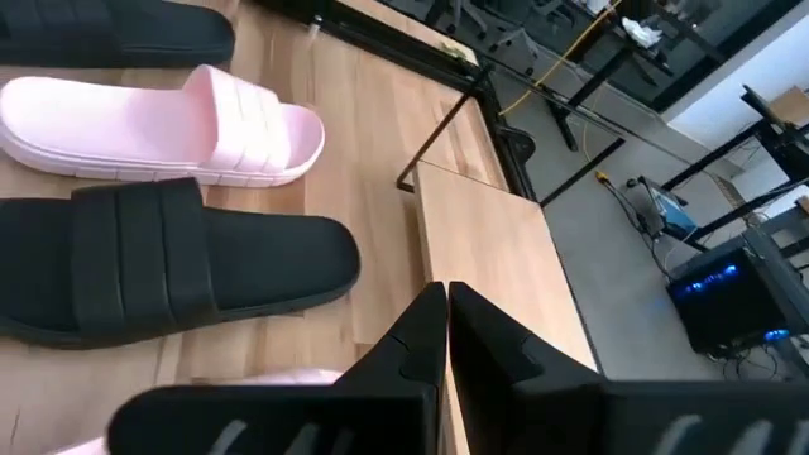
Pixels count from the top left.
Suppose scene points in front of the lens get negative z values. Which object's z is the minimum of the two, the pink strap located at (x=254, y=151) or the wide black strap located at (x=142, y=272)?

The pink strap.

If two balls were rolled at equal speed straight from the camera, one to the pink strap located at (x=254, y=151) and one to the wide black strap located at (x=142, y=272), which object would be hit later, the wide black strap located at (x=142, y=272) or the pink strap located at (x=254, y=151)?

The pink strap.

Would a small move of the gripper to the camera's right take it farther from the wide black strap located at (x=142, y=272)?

Yes.

